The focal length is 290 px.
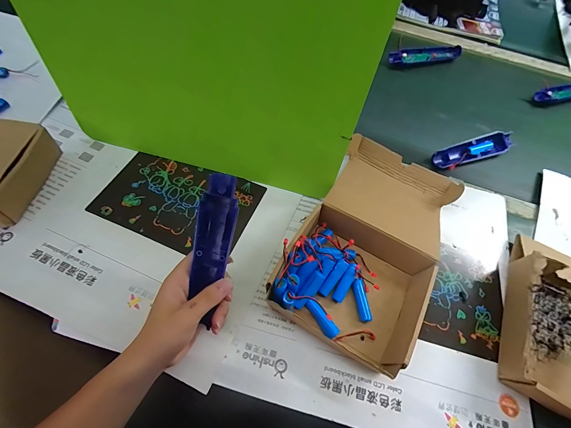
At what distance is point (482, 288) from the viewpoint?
39.6 cm

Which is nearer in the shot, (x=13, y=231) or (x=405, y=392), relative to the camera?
(x=405, y=392)

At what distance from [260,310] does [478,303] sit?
291mm

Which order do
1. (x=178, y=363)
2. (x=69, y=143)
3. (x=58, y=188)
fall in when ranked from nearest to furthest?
1. (x=178, y=363)
2. (x=58, y=188)
3. (x=69, y=143)

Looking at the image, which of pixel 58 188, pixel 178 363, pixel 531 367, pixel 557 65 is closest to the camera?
pixel 178 363

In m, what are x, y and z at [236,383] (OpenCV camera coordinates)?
(-0.054, 0.186, 0.315)

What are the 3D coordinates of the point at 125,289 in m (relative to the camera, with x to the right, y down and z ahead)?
(-0.192, 0.091, 0.343)

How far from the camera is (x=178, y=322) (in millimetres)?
272

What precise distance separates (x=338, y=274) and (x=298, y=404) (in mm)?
150

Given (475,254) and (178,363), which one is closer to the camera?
(178,363)

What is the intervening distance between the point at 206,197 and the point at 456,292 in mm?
349

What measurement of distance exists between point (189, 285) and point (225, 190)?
10.7cm

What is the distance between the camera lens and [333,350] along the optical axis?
33.9 centimetres

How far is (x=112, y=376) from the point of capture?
27.4 centimetres

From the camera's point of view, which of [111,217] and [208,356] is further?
[111,217]

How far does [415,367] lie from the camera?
1.111ft

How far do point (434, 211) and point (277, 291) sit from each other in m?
0.281

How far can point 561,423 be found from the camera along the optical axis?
35.4cm

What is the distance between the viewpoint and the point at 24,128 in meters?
0.370

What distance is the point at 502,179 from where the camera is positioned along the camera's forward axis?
1.639 feet

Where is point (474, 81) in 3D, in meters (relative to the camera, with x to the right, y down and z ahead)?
(0.410, -0.288, 0.622)

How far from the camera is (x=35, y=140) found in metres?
0.365

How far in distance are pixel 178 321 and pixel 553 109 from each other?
798 millimetres
